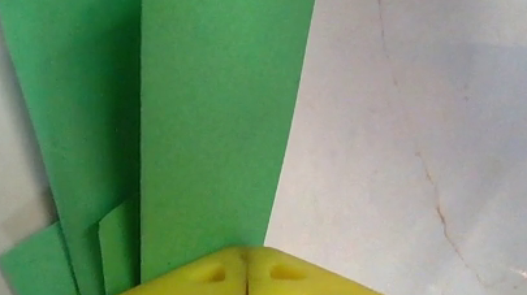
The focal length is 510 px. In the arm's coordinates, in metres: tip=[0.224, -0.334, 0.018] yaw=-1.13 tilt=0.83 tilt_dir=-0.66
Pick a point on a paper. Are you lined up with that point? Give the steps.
Paper: pixel (214, 34)
Going straight down, the gripper lands at: (233, 268)
Offset right in the image ≈ -0.014 m
Offset up in the image ≈ 0.044 m
Image right, in the arm's axes = (cos(yaw), sin(yaw)) = (cos(-1.13), sin(-1.13)) = (0.427, -0.904)
Image up, in the arm's axes = (-sin(yaw), cos(yaw)) = (0.904, 0.427)
Move = offset right × image right + offset up × image up = -0.014 × (0.427, -0.904) + 0.044 × (0.904, 0.427) = (0.034, 0.031) m
New position = tip + move = (0.224, -0.334) + (0.034, 0.031) = (0.258, -0.303) m
Length of the move = √(0.034² + 0.031²) = 0.046 m
Lined up (within 0.02 m)? 0.046 ≥ 0.02, so no
